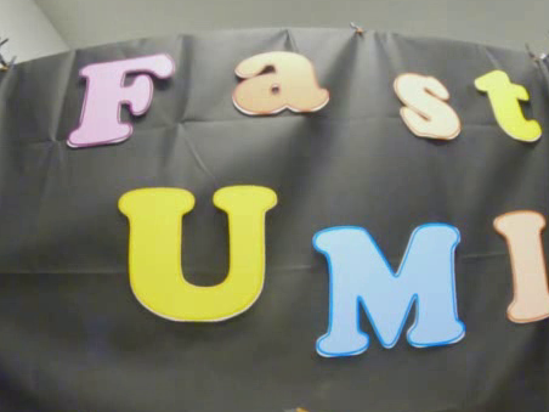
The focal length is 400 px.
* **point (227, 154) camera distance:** 920 millimetres
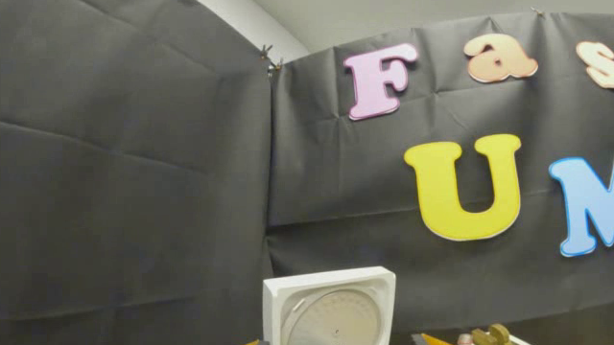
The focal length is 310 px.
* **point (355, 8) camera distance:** 2646 millimetres
